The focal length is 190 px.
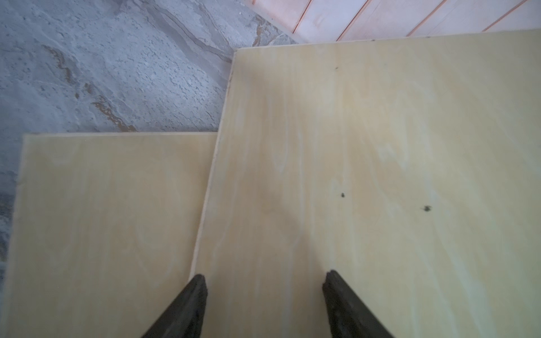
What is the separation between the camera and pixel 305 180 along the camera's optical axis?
11.7 cm

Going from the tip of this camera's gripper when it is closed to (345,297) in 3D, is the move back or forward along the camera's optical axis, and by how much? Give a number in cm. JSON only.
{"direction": "back", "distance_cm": 2.1}

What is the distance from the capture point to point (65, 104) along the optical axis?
0.14m

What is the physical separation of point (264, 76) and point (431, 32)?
25.2cm

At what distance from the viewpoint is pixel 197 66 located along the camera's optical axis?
0.623 ft

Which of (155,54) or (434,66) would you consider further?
(155,54)

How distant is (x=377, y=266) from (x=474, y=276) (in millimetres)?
42

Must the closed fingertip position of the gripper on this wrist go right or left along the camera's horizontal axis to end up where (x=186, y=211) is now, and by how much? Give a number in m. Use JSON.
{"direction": "left", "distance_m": 0.049}

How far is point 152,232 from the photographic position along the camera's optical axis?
111mm

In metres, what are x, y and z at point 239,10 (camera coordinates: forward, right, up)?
(0.236, -0.032, 0.190)

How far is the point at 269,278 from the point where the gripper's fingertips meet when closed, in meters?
0.002

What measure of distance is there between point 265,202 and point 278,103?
0.07 m

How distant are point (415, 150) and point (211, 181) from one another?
0.13 meters

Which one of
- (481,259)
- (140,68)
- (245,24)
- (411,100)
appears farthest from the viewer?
(245,24)

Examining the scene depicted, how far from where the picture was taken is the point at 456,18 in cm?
22.9

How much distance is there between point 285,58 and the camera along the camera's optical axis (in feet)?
0.56

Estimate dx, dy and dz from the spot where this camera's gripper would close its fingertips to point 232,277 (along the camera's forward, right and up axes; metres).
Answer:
(0.003, -0.017, 0.000)

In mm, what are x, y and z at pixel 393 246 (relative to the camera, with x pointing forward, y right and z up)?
(96, 65, -35)

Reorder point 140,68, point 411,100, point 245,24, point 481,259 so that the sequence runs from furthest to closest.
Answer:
point 245,24 → point 140,68 → point 411,100 → point 481,259

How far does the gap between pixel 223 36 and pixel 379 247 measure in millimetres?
240

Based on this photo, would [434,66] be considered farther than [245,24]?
No

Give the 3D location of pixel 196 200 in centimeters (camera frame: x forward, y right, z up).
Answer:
(12.0, -4.4, -1.6)

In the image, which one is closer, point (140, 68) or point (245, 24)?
point (140, 68)

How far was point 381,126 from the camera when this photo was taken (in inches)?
5.09

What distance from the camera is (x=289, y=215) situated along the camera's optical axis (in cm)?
10.8

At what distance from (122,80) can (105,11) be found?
68 mm

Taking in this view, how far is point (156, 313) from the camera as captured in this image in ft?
0.30
